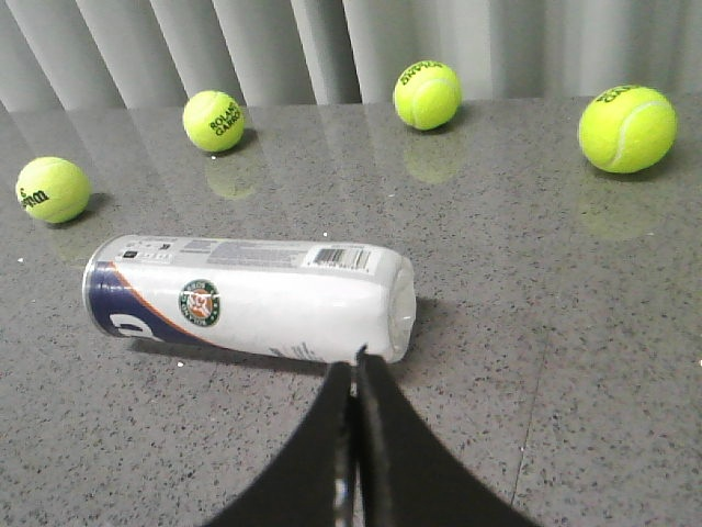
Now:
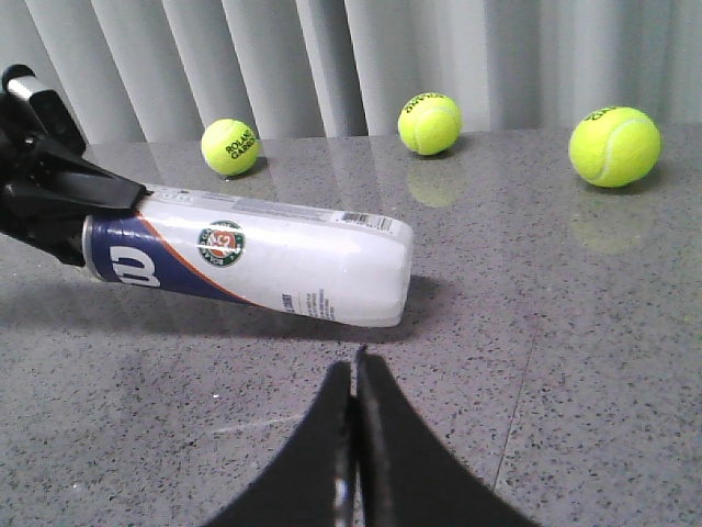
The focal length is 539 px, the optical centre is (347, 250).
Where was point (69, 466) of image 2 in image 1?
[65, 498]
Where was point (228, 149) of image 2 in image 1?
[212, 126]
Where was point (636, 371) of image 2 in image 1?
[651, 396]
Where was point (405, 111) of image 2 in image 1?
[401, 82]
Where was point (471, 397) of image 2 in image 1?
[479, 425]
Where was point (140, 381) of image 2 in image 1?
[134, 400]
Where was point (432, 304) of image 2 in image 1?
[436, 313]
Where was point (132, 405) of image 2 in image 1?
[126, 429]
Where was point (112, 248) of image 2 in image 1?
moved
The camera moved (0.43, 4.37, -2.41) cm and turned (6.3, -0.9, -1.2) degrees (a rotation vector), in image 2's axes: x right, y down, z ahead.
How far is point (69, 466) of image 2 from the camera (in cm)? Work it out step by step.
Match in image 1: (65, 498)
Lens distortion: small
Corrected for the turn = (65, 498) rotated by (-6.3, 0.9, 1.2) degrees = (54, 565)
Parallax in y = 565 - 466 = 99 px
Pixels from centre = 565 - 250 = 315 px
Depth = (focal length * move down - pixels from centre * move ahead) / parallax = (539 * 4.37 - 315 * (-2.41)) / 99 = (2355.43 - (-759.15)) / 99 = 3114.58 / 99 = 31.5 cm
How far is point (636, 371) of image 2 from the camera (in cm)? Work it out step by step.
Match in image 1: (651, 396)
Lens distortion: small
Corrected for the turn = (651, 396) rotated by (-6.3, 0.9, 1.2) degrees = (670, 470)
Parallax in y = 470 - 371 = 99 px
Pixels from centre = 470 - 250 = 220 px
Depth = (focal length * move down - pixels from centre * move ahead) / parallax = (539 * 4.37 - 220 * (-2.41)) / 99 = (2355.43 - (-530.2)) / 99 = 2885.63 / 99 = 29.1 cm
